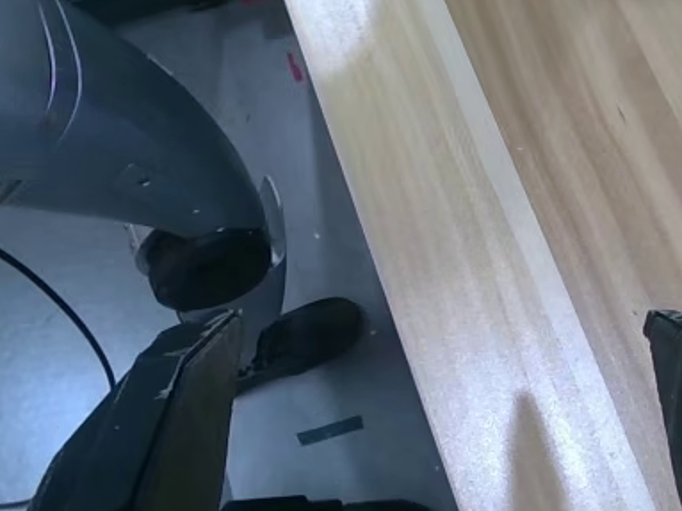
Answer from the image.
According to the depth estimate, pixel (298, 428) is 79 cm from the camera.
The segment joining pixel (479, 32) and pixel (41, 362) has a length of 77 cm.
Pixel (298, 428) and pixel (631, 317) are 62 cm apart.
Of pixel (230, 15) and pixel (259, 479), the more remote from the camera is pixel (230, 15).
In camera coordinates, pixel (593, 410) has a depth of 20 cm.
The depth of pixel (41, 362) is 87 cm.
